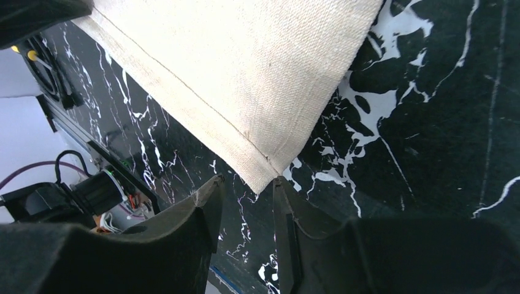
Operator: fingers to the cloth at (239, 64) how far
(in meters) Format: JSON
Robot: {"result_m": 0.067}
